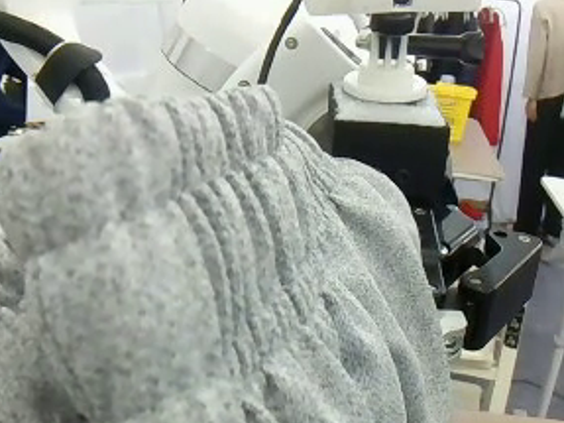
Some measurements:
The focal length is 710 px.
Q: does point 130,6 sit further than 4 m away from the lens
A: no
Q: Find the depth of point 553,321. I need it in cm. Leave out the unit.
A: 320.2
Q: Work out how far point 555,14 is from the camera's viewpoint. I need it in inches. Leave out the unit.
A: 153.1
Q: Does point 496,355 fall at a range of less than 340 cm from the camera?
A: yes
